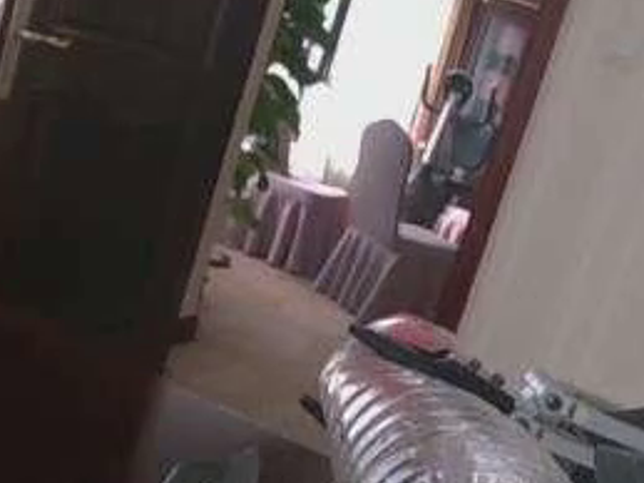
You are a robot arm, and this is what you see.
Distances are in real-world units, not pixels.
direct distance pixel (339, 202)–pixel (351, 187) - 0.6 ft
pixel (555, 93) → pixel (503, 190) length - 0.9 ft
Euclidean pixel (232, 43)–pixel (259, 332) - 4.3 ft
pixel (230, 18) z-depth - 8.5 ft
pixel (339, 202) depth from viewpoint - 13.7 ft
